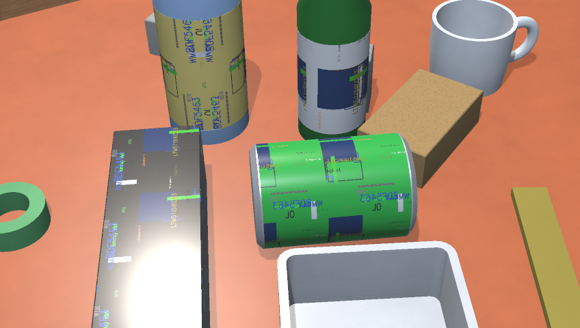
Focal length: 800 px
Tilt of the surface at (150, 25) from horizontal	89 deg
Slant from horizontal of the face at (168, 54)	90 deg
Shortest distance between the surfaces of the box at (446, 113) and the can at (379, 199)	1.3 cm
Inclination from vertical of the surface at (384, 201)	28 deg
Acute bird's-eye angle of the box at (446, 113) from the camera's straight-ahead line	36 deg
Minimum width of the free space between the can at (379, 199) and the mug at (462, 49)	13.5 cm
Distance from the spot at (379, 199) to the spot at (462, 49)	20.5 cm
